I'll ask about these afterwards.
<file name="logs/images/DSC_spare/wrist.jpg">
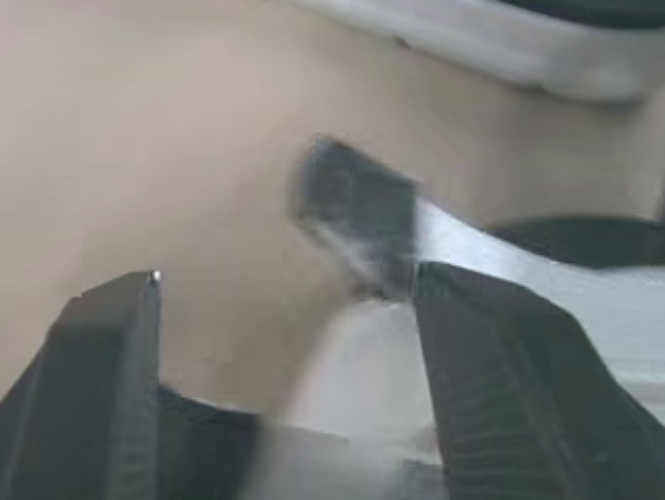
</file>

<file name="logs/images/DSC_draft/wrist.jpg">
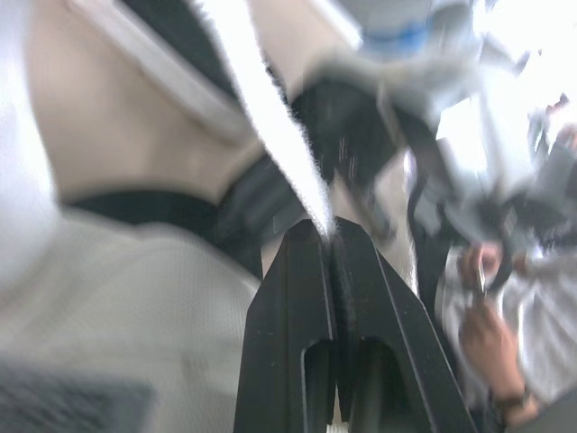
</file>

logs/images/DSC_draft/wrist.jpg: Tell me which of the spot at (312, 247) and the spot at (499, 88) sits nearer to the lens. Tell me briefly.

Pretty sure it's the spot at (312, 247).

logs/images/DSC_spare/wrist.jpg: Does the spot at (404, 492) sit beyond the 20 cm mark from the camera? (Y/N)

N.

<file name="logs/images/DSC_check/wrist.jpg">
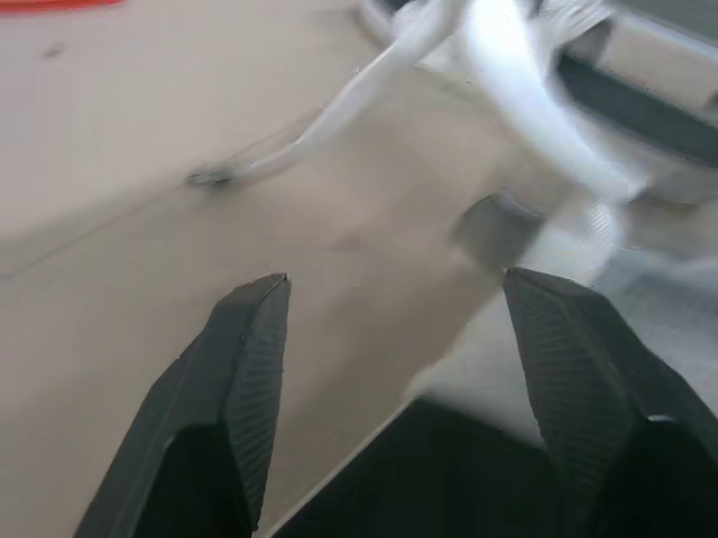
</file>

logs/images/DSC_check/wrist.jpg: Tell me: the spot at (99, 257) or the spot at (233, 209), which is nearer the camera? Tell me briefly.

The spot at (99, 257) is in front.

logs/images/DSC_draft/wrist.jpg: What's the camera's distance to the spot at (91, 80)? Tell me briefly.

Close to 19.3 cm.

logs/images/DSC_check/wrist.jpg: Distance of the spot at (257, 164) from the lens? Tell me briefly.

The camera is 19.4 cm from the spot at (257, 164).

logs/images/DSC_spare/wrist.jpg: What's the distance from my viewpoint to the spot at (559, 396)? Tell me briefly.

That's 7.0 cm.

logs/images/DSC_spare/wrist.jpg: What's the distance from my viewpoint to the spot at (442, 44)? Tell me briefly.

Close to 25.6 cm.

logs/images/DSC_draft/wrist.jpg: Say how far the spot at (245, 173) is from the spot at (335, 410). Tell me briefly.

About 11.3 cm.

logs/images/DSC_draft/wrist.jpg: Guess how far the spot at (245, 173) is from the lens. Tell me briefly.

The spot at (245, 173) sits about 16.0 cm away.

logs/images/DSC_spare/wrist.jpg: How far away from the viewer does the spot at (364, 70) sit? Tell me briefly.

Roughly 26.1 cm from the viewpoint.

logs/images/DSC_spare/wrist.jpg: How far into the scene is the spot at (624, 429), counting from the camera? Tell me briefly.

Maybe 6.7 cm.

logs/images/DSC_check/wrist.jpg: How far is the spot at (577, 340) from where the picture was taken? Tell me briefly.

I'd say 6.9 cm.

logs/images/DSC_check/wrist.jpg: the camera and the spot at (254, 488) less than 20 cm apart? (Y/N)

Y.

